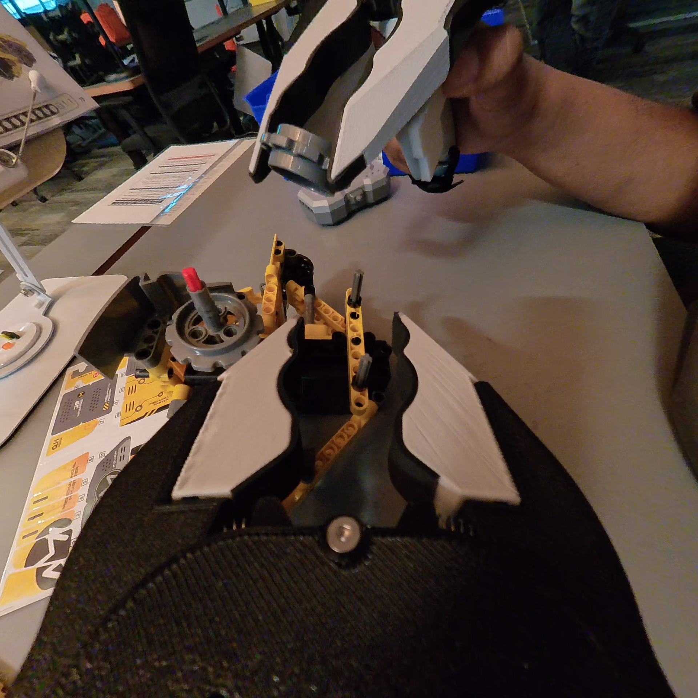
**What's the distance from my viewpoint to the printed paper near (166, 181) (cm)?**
52.1 centimeters.

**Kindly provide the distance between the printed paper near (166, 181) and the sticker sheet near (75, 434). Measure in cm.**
47.6 centimeters.

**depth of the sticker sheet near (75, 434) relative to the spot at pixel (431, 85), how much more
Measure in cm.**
12.4 centimeters.

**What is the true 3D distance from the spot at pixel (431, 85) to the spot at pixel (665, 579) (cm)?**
23.3 centimeters.

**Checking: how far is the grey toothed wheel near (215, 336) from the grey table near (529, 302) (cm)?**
22.9 centimeters.

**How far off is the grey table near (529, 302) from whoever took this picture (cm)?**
23.2 centimeters.

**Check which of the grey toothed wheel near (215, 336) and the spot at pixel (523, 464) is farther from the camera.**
The grey toothed wheel near (215, 336).

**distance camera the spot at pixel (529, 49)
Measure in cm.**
262.2 centimeters.

